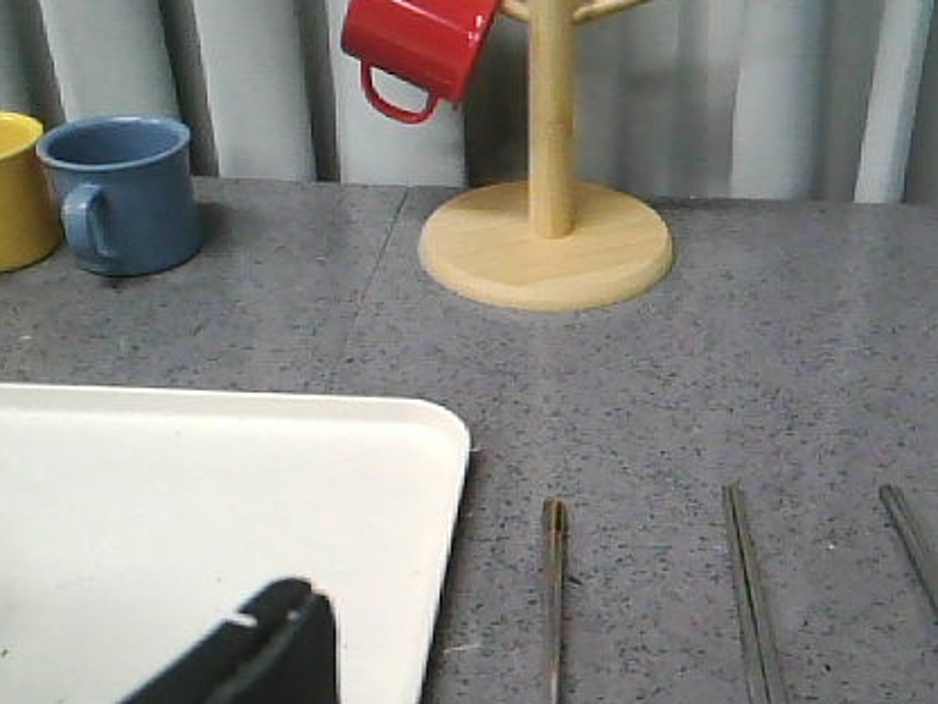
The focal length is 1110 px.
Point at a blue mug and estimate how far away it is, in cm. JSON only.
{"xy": [131, 192], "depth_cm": 58.9}
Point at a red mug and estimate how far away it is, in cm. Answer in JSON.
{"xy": [422, 25], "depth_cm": 57.1}
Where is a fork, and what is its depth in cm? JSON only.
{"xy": [551, 687], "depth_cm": 38.4}
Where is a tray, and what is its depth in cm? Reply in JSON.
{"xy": [186, 506], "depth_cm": 45.2}
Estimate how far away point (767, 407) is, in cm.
53.2
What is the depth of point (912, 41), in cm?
67.6
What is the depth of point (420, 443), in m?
0.491
